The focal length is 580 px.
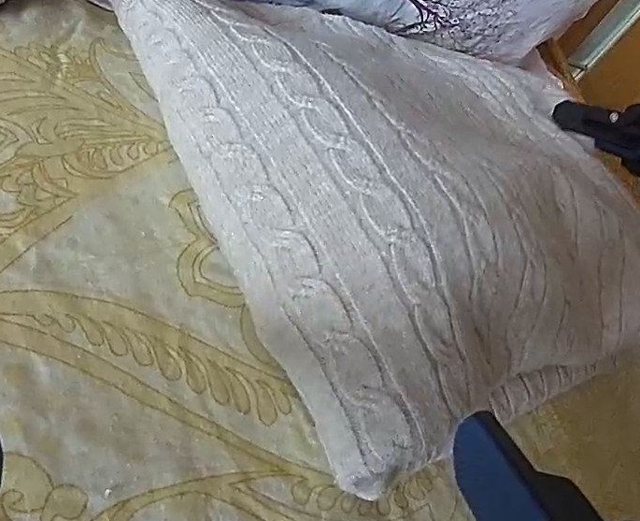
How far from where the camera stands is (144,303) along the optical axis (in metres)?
0.179

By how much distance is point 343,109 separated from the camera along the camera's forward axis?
0.218 metres

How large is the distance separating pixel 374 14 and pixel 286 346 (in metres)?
0.243

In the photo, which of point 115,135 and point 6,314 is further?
point 115,135

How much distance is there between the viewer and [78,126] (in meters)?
0.205

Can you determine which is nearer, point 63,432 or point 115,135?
point 63,432

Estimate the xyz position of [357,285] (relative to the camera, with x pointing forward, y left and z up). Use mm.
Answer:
(186, -12, -8)

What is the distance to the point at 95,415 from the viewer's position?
0.493 feet

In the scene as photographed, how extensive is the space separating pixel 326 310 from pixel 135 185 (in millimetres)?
85

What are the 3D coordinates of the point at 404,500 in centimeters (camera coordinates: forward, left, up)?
(18.9, -3.2, -8.4)

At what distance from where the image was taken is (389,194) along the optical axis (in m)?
0.199

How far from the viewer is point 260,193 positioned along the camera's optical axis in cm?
20.1

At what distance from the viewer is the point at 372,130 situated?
0.216 metres

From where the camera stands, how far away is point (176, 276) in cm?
19.2

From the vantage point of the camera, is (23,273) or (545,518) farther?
(23,273)

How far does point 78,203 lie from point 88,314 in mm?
44

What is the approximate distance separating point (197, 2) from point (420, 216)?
14.6cm

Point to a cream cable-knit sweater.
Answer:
[383,226]
